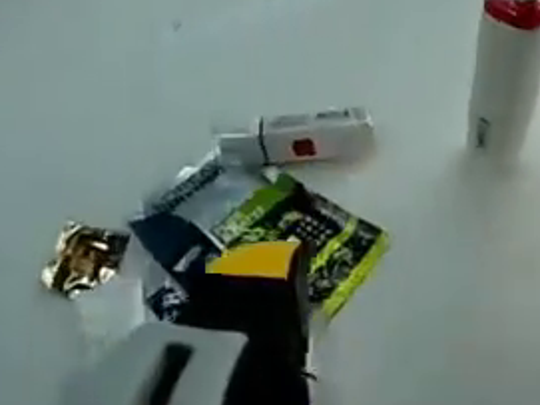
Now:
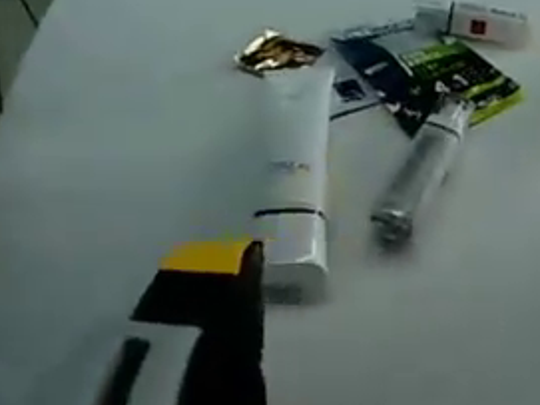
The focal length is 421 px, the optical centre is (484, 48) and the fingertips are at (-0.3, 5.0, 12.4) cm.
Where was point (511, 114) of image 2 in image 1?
[378, 274]
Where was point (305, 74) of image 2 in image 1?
[113, 290]
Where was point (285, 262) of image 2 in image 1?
out of view
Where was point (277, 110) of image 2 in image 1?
[90, 360]
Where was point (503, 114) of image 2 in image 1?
[367, 281]
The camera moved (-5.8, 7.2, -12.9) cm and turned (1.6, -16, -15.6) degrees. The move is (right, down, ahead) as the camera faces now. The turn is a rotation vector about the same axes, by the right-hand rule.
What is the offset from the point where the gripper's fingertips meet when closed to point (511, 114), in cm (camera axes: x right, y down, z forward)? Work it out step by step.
Match in image 1: (378, 274)
Lens distortion: too large to triangulate
Depth ≈ 35.3 cm
Right of the camera = (x - centre x) * depth / focal length = (511 - 484) * 35.3 / 421 = 2.3 cm
Down from the camera = (y - centre y) * depth / focal length = (114 - 48) * 35.3 / 421 = 5.5 cm
Offset = (right, down, depth) - fingertips = (2.3, 5.5, 35.3) - (-0.3, 5.0, 12.4) = (2.6, 0.5, 22.9) cm
If I closed now, would that point be between the fingertips? no
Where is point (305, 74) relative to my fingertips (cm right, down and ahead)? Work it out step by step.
Match in image 1: (113, 290)
Lens distortion: too large to triangulate
Depth ≈ 32.7 cm
Right of the camera ≈ -14.8 cm
Down from the camera ≈ 2.2 cm
Offset = (right, down, depth) - fingertips = (-14.8, 2.2, 32.7) - (-0.3, 5.0, 12.4) = (-14.5, -2.8, 20.3) cm
If I closed now, would that point be between the fingertips? no
